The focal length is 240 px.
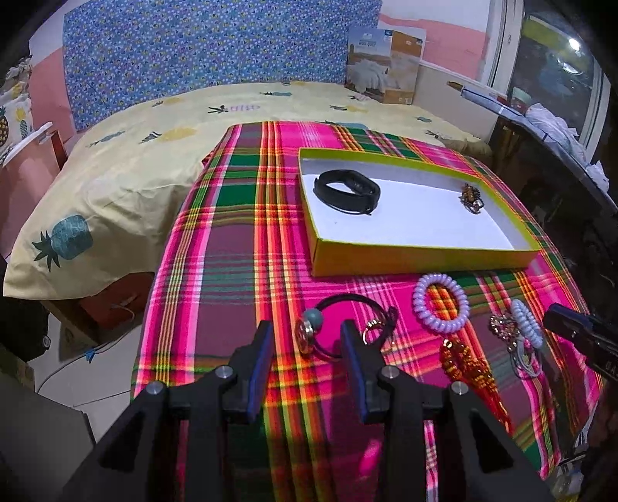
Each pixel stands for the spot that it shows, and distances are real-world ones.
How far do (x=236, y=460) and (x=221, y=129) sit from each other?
2.228 feet

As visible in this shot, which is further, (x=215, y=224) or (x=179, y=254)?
(x=215, y=224)

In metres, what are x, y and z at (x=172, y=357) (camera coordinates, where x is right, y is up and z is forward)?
(-0.076, -0.053, 0.113)

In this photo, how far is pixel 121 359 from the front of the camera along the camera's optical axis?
515 mm

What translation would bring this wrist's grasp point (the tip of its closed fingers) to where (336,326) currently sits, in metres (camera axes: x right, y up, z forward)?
(0.019, -0.002, 0.011)

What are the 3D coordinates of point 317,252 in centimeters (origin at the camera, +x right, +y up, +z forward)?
(0.7, 0.8, 14.8)

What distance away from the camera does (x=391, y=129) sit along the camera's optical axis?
68.9cm

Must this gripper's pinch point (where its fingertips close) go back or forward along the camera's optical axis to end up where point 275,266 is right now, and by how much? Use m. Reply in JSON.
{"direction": "forward", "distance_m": 0.035}

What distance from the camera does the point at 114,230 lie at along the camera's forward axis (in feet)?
1.119

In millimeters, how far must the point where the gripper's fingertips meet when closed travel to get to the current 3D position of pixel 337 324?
23

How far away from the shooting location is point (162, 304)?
0.438 feet

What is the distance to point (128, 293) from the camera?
52.6cm

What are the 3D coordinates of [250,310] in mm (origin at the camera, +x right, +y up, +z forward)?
(-34, -28, 142)

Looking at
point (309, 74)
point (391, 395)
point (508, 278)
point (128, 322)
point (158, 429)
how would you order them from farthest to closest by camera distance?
point (309, 74) > point (128, 322) > point (508, 278) > point (391, 395) > point (158, 429)

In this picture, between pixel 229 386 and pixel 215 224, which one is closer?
pixel 229 386

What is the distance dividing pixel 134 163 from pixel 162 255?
0.406 m

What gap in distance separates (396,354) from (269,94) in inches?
48.09

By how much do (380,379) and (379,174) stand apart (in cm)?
24.8

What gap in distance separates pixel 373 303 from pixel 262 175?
0.592ft

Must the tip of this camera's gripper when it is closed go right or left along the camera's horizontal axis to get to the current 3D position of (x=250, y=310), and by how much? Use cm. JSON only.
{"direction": "left", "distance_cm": 3.4}

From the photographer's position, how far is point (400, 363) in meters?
0.128

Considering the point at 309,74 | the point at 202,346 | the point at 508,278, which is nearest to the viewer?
the point at 202,346

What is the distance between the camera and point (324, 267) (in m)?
0.158

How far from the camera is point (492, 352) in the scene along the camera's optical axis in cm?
13.2

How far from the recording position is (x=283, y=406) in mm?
107

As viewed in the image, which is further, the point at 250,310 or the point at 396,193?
the point at 396,193

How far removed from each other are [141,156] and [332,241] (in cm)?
53.7
